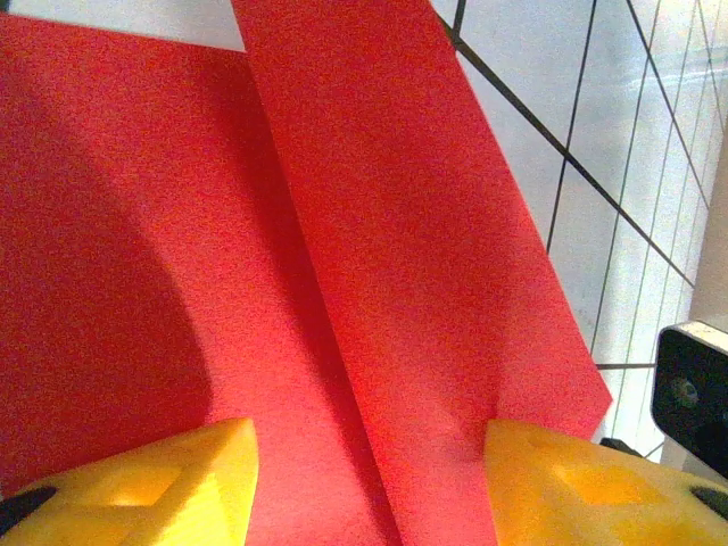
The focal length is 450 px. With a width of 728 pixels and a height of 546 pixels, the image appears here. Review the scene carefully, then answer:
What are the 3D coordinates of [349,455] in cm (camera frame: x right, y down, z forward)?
(-0.3, 4.7, 11.8)

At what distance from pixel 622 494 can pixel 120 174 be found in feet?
0.313

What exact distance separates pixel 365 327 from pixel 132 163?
0.182ft

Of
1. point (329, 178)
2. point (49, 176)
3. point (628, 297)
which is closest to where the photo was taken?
point (49, 176)

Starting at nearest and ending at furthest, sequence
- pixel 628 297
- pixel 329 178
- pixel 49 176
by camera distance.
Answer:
1. pixel 49 176
2. pixel 329 178
3. pixel 628 297

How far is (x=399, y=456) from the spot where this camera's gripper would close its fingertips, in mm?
18

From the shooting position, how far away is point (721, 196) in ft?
1.962

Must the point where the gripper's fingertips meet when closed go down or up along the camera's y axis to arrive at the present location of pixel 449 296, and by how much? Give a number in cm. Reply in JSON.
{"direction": "up", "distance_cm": 2.9}

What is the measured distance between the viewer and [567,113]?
0.199 m

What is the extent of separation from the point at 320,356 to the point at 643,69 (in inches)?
11.41

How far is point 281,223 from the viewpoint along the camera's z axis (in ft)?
0.317

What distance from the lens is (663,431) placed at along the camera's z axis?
15.6 cm

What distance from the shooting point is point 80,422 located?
0.073 metres

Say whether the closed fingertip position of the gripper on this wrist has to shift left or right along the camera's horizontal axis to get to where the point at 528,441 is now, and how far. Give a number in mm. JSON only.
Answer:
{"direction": "right", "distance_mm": 28}

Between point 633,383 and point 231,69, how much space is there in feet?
1.356

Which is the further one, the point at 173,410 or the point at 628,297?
the point at 628,297

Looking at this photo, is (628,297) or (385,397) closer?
(385,397)

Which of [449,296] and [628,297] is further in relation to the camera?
[628,297]

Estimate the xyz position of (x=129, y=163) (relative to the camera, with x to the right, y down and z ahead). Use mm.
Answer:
(-38, -19, 74)

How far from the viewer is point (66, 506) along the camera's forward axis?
0.060 meters

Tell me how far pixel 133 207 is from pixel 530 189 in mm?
154

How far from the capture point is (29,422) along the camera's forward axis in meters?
0.068

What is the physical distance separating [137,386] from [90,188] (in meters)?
0.035

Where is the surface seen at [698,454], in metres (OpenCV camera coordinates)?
(0.110, 0.058, 0.145)

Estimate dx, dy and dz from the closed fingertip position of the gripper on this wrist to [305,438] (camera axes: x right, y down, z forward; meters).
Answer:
(-0.015, 0.005, 0.015)

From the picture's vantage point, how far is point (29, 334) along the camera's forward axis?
0.067 meters

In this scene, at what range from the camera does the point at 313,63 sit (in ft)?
0.290
